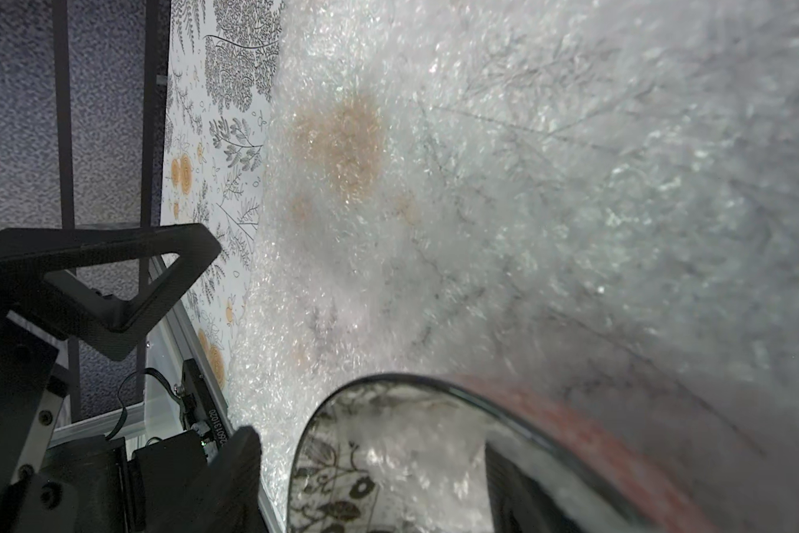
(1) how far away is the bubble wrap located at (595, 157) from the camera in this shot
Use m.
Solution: 0.104
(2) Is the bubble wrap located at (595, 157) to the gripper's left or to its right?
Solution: right
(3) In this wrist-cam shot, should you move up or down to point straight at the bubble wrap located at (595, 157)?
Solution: up
